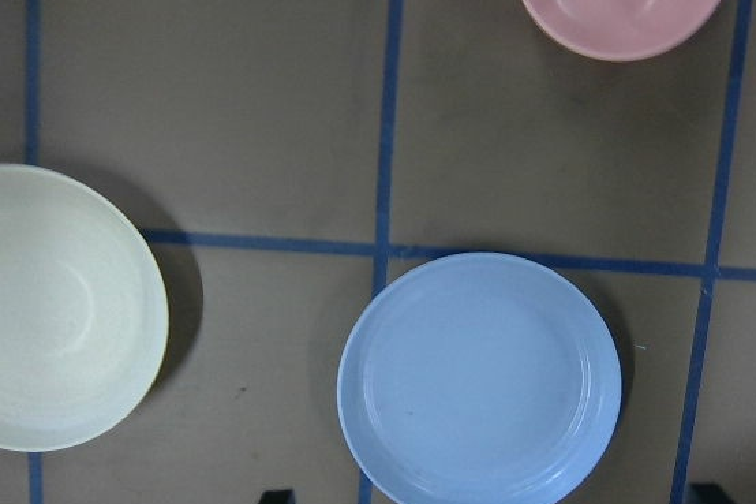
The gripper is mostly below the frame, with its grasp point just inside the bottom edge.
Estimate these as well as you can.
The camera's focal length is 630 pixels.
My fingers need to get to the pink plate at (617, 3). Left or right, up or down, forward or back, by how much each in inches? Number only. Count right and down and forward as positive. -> (+4.2, -8.2, +11.4)
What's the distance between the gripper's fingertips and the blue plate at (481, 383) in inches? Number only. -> 12.2
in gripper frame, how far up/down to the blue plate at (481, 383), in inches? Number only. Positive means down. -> +2.3
